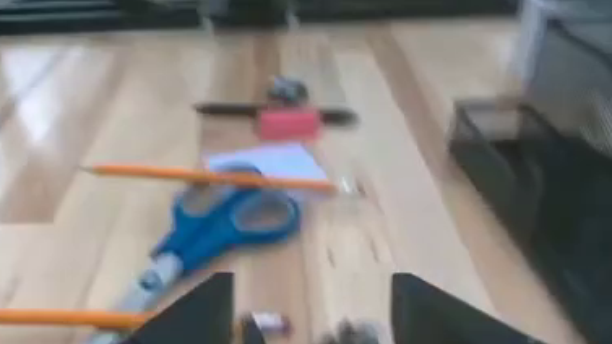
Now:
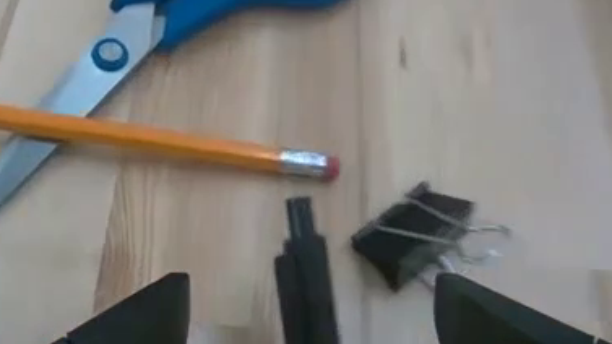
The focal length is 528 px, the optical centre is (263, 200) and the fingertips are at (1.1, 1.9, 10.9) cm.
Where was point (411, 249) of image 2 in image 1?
out of view
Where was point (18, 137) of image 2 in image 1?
[98, 329]
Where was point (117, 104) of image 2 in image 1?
[155, 307]
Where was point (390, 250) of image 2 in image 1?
out of view
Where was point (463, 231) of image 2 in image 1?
out of view
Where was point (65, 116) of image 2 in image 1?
[126, 314]
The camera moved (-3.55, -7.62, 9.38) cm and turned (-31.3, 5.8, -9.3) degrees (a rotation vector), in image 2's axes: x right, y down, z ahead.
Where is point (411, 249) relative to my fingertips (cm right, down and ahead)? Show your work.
Match in image 1: out of view, so can't triangulate
Depth ≈ 15.3 cm
Right of the camera = (x - centre x) · depth / focal length = (411 - 263) · 15.3 / 528 = 4.3 cm
Down from the camera = (y - centre y) · depth / focal length = (249 - 200) · 15.3 / 528 = 1.4 cm
Offset = (right, down, depth) - fingertips = (4.3, 1.4, 15.3) - (1.1, 1.9, 10.9) = (3.2, -0.5, 4.4) cm
Between the fingers? no
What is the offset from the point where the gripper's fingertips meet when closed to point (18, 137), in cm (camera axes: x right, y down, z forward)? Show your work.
Match in image 1: (98, 329)
Lens distortion: small
Corrected for the turn = (98, 329) rotated by (31.3, -5.8, 9.3) degrees = (34, -3)
Shift in y = -3 - 137 = -140 px
Pixels from centre = -3 - 200 = -203 px
Depth = (focal length · move down - pixels from centre · move ahead) / shift = (528 · (-7.62) - (-203) · 9.38) / (-140) = (-4023.36 - (-1904.14)) / (-140) = -2119.22 / (-140) = 15.1 cm
Right of the camera = (x - centre x) · depth / focal length = (18 - 263) · 15.1 / 528 = -7.0 cm
Down from the camera = (y - centre y) · depth / focal length = (137 - 200) · 15.1 / 528 = -1.8 cm
Offset = (right, down, depth) - fingertips = (-7.0, -1.8, 15.1) - (1.1, 1.9, 10.9) = (-8.1, -3.7, 4.2) cm
Between the fingers? no
